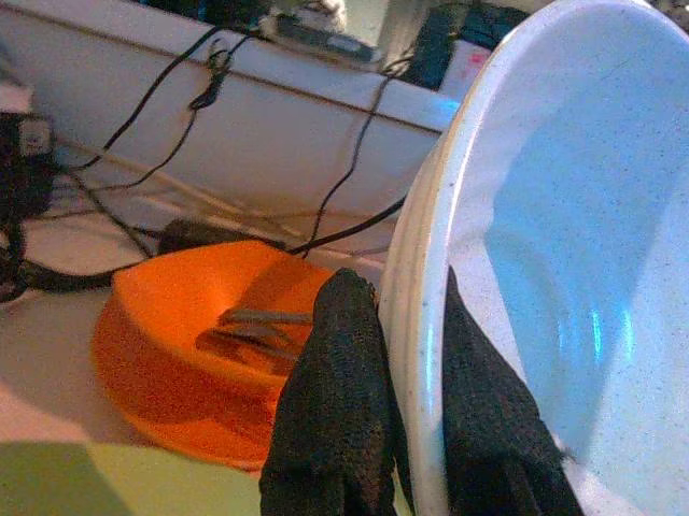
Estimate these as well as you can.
| 3D dist the spot at (647, 409) to the spot at (137, 51) | 49.7 cm |
| the spot at (231, 337) camera depth | 33.9 cm |
| the spot at (649, 396) compared to the spot at (333, 243), nearer | the spot at (649, 396) |
| distance camera to the spot at (554, 283) | 14.7 cm |
| nearest to cam (the spot at (647, 409)|the spot at (137, 51)) | the spot at (647, 409) |
| sensor-to-spot at (75, 46) distance | 43.7 cm |
